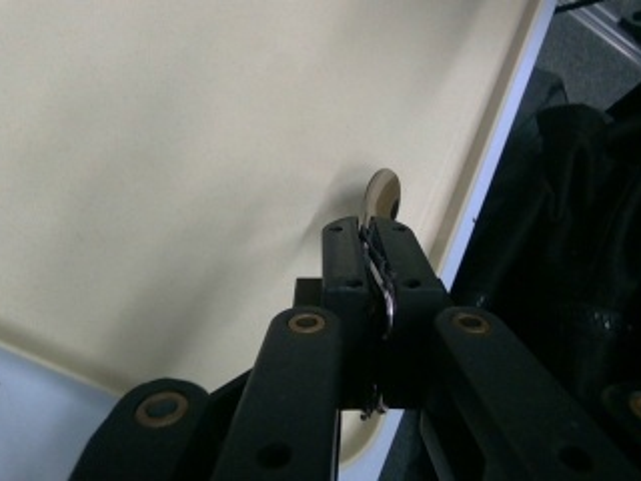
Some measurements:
the tray floor at pixel (147, 151) z-depth ... 21 centimetres
more remote of the surface at (329, 173) and the surface at (371, 395) ... the surface at (329, 173)
camera-to-surface at (391, 231) distance ... 11 centimetres
farther from lens, the surface at (453, 43) or the surface at (181, 251) ... the surface at (453, 43)
the surface at (549, 297) depth ... 24 centimetres
the surface at (287, 89) distance to camera ... 24 centimetres
